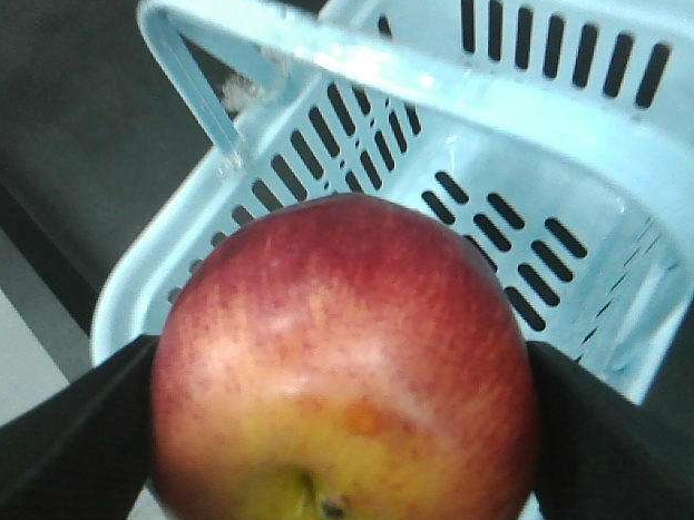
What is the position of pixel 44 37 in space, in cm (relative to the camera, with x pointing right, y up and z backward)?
(-30.6, 22.6, -55.7)

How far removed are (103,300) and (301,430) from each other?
0.569 feet

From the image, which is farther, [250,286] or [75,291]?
[75,291]

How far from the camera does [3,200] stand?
0.47 meters

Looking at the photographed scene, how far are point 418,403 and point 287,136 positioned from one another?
199 mm

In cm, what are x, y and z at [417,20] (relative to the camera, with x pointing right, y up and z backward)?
(3.8, 12.9, -29.5)

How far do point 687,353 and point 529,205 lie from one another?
0.12 metres

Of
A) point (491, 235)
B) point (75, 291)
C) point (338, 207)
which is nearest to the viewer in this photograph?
point (338, 207)

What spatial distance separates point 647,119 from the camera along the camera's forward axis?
276 mm

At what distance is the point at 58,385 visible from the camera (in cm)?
37.3

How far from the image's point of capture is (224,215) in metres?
0.25

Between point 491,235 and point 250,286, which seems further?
point 491,235

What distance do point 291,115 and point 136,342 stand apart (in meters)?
0.17

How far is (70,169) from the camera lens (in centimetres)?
47.7

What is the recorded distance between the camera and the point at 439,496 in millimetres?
86

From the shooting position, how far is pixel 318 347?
0.09 meters

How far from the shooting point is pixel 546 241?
348 mm

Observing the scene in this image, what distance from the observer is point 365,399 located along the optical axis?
3.33 inches

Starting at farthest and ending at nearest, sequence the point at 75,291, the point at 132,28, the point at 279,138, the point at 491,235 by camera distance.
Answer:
the point at 132,28, the point at 75,291, the point at 491,235, the point at 279,138

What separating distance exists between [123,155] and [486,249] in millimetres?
314

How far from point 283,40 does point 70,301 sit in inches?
12.20

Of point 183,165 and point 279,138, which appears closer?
point 279,138

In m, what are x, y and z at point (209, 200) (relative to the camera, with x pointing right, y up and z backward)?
(-0.062, 0.027, -0.251)
